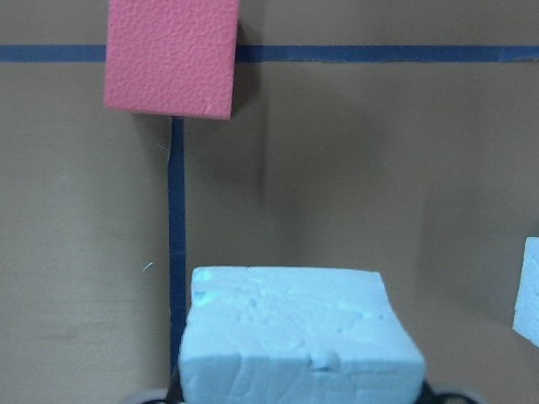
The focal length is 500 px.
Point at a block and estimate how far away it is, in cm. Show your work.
Position in the image: (295, 351)
Edge pixels: (180, 352), (419, 352)
Span in the image = 419 - 180 = 239 px
Real span ~ 5.5 cm
Depth = focal length * real span / span in the image = 500 * 5.5 / 239 = 11.5 cm
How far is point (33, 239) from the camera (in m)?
0.30
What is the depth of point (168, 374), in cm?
30.8
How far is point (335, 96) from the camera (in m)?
0.30
